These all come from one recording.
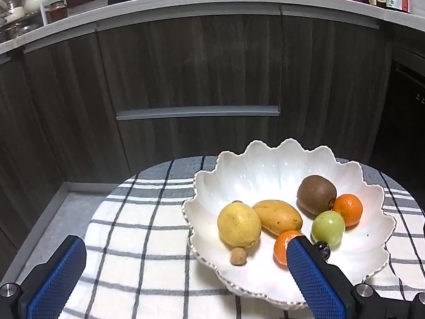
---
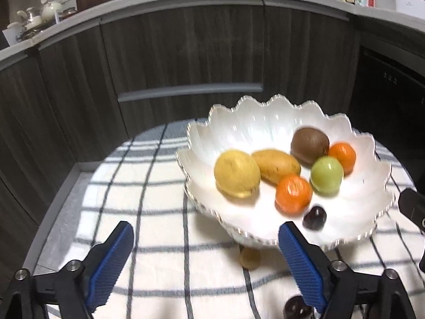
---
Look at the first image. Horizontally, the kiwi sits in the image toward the right.
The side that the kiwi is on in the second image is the right.
